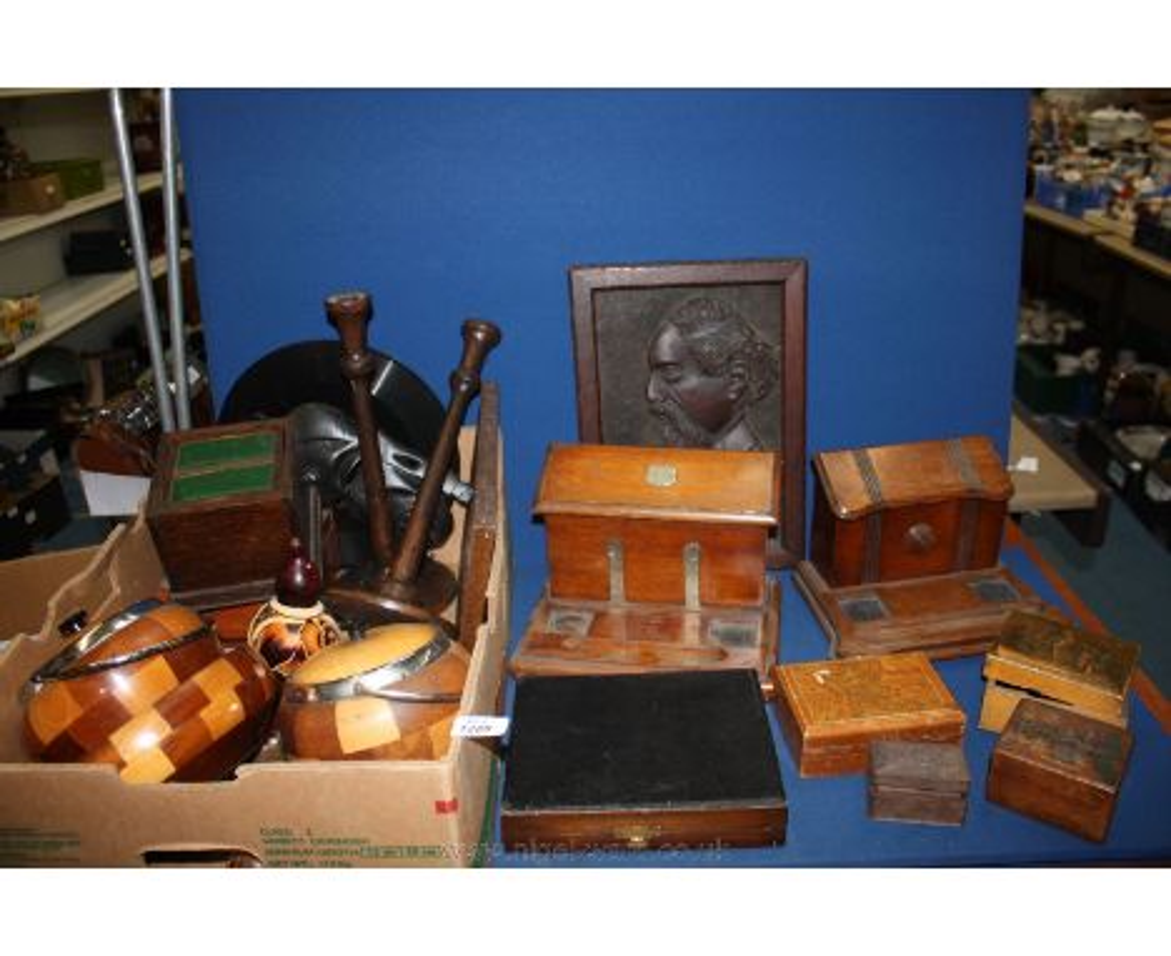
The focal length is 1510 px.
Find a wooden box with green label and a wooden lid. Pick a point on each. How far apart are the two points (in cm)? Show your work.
Wooden box with green label: pixel (223, 509), depth ≈ 161.2 cm
Wooden lid: pixel (661, 484), depth ≈ 173.1 cm
Difference across the image ≈ 47.5 cm
Depth difference = 173.1 - 161.2 = 11.9 cm
Distance = √(difference across the image² + depth difference²) = √(47.5² + 11.9²) = 49.0 cm
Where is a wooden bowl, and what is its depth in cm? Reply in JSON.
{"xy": [151, 699], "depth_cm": 139.6}
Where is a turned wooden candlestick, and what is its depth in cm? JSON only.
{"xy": [409, 559], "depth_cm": 163.9}
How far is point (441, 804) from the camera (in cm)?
135.4
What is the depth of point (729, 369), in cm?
184.2
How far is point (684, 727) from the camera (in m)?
1.551
